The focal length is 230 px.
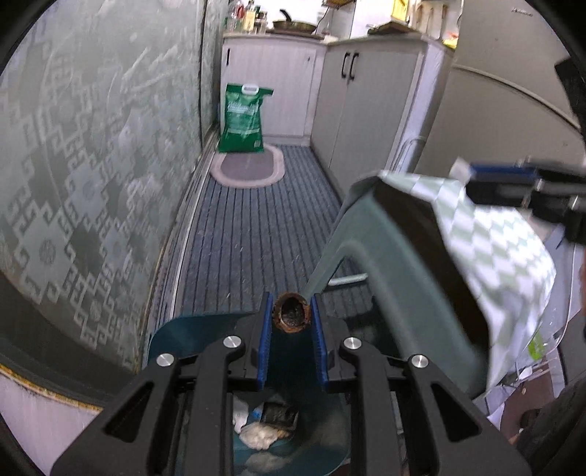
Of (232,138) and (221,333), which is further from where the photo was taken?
(232,138)

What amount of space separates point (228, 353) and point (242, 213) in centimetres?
80.5

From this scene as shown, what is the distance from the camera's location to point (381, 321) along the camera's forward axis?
0.591m

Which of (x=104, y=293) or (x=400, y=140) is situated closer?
(x=104, y=293)

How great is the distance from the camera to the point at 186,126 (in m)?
0.622

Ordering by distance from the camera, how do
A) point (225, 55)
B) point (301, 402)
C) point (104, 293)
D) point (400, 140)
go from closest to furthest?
point (104, 293) → point (301, 402) → point (400, 140) → point (225, 55)

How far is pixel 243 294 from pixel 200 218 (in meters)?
0.369

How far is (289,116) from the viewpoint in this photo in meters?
1.238

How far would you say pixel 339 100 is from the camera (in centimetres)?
87.1

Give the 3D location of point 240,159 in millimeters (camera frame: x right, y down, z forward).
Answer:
(-275, -460, 1160)

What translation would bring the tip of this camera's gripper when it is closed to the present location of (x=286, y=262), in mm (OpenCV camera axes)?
(-12, 27, 575)

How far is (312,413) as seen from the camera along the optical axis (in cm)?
36.9

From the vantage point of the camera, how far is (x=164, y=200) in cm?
51.2

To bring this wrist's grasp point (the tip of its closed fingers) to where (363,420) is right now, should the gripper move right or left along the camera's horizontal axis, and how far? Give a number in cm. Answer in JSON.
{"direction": "right", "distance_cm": 2.0}

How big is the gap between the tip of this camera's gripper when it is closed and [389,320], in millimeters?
120

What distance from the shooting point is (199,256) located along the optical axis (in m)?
0.674

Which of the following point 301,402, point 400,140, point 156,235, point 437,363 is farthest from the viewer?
point 400,140

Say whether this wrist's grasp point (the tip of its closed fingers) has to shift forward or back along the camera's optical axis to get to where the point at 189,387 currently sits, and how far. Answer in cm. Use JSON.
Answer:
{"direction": "back", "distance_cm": 6.9}

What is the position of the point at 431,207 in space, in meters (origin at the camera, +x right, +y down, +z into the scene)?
(0.112, -0.028, 0.153)

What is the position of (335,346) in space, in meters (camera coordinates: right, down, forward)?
(0.017, 0.040, 0.079)

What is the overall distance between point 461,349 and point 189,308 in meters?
0.596

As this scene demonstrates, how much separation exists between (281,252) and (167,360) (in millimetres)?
668

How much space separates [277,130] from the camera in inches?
51.24

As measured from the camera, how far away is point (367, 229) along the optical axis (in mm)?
232

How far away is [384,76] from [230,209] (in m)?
0.738

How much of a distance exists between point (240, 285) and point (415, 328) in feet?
1.725

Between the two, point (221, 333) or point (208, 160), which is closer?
point (221, 333)
